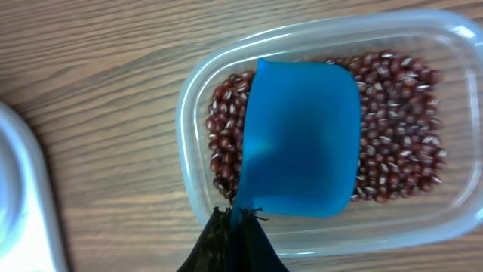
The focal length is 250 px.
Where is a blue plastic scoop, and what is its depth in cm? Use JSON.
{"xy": [303, 132], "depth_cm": 12.3}
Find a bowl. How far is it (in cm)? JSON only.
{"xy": [435, 35], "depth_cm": 17.6}
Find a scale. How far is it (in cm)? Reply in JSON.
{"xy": [31, 240], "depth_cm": 20.4}
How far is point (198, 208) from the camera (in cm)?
20.8
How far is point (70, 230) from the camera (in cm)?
22.4
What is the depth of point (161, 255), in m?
0.22
